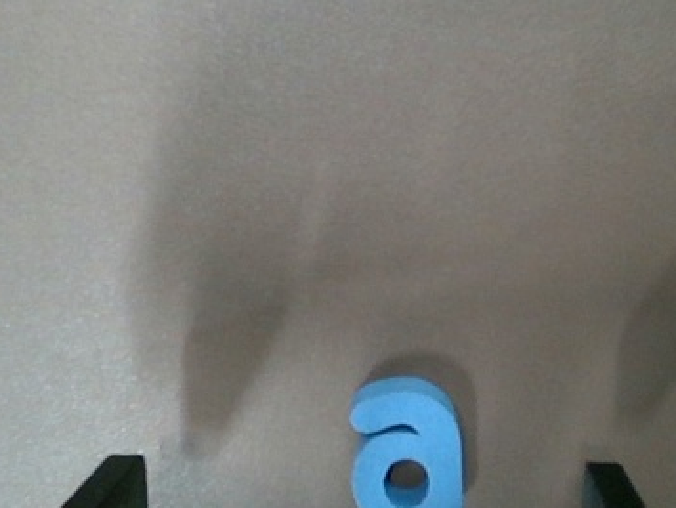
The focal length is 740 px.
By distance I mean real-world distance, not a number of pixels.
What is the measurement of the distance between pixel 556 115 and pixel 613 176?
0.017 meters

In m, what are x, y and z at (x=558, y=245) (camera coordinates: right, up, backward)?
(0.046, 0.002, -0.151)

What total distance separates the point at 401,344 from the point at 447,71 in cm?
5.8

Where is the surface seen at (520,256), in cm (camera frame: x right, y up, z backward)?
(3.8, -0.1, -15.2)

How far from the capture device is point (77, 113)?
15.2 cm

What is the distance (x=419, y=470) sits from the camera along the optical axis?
162 millimetres

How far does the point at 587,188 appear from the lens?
147 mm

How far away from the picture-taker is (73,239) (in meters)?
0.159

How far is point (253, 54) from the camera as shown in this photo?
147 mm

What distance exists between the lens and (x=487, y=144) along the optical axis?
5.79 inches

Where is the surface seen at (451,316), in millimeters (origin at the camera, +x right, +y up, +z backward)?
(24, -13, -156)

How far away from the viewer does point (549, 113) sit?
0.145 metres

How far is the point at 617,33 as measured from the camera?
140 millimetres

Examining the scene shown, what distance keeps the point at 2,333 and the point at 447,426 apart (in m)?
0.096

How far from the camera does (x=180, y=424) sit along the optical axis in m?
0.167

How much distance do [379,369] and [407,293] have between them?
0.018 meters

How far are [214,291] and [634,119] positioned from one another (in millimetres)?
94

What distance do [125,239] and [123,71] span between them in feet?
0.112
